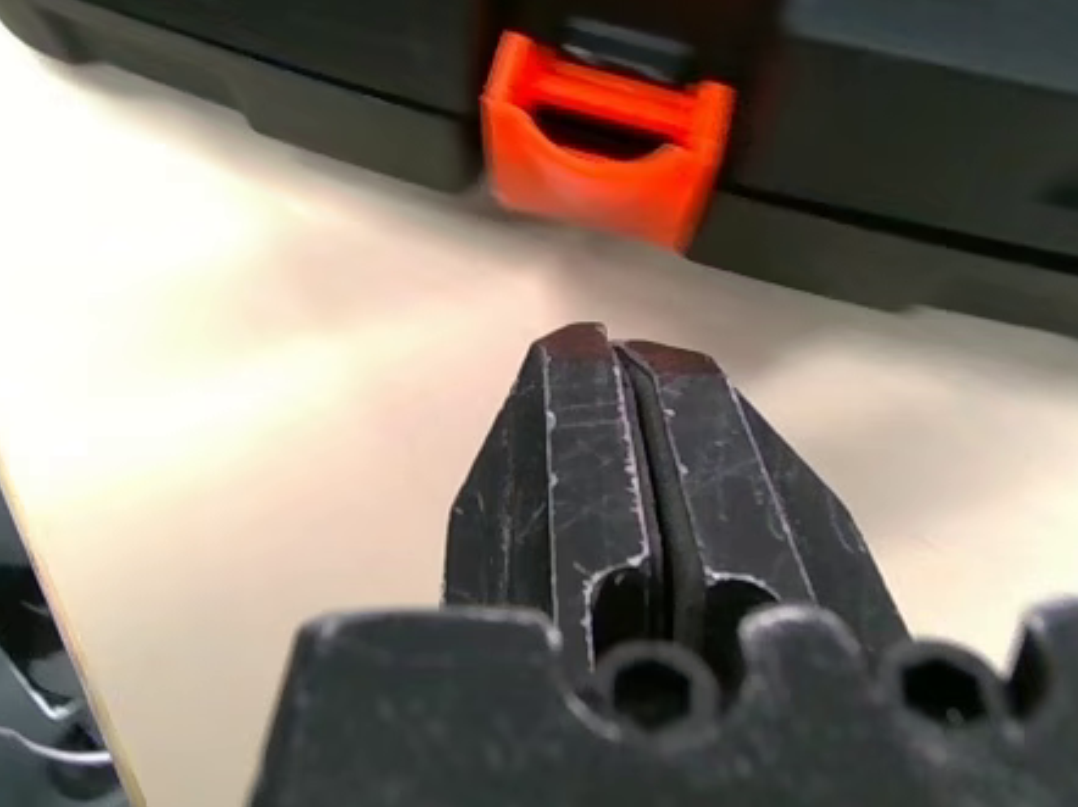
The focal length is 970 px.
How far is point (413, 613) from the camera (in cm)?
5.4
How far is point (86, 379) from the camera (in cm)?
14.2
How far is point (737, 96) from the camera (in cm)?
12.0
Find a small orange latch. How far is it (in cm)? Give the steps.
Pixel: (591, 145)
Opposite edges: (483, 113), (715, 170)
Span in pixels = √((715 − 483)² + (170 − 113)²) = 239 px
Actual span ≈ 3.0 cm
Depth = focal length × actual span / span in pixels = 970 × 3.0 / 239 = 12.2 cm
